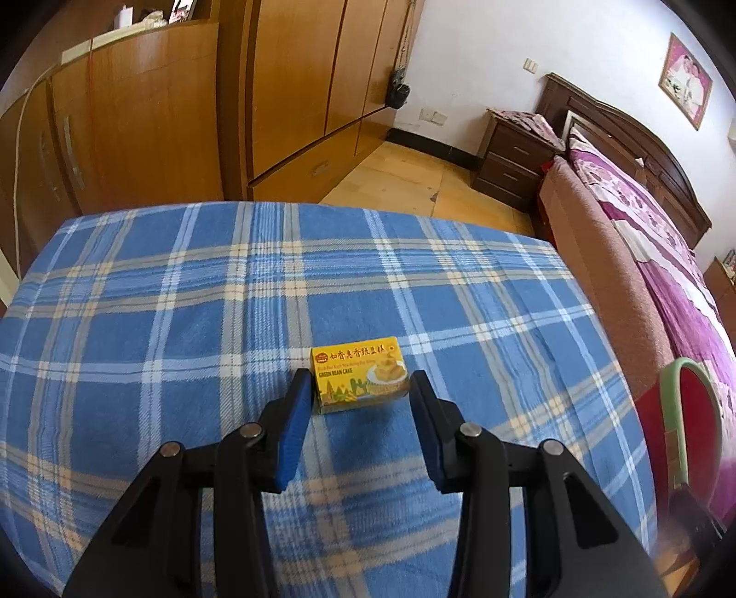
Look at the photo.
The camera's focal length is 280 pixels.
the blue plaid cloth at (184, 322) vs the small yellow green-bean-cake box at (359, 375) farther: blue plaid cloth
